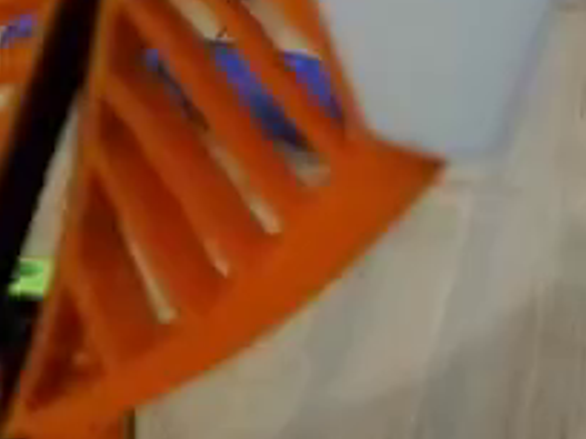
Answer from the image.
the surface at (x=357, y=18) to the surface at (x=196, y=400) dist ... 30.6cm
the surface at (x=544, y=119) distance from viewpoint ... 65.1cm
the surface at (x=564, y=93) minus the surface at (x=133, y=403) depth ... 54.7cm
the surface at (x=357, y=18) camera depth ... 11.5cm
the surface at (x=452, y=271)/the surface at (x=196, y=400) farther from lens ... the surface at (x=452, y=271)
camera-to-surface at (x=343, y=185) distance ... 12.2cm
